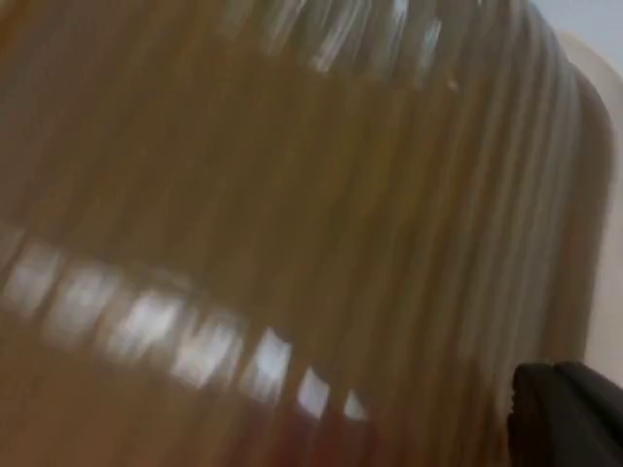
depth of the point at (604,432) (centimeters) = 9
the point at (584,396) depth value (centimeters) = 10
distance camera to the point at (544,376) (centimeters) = 11
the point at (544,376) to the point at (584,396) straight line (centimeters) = 1
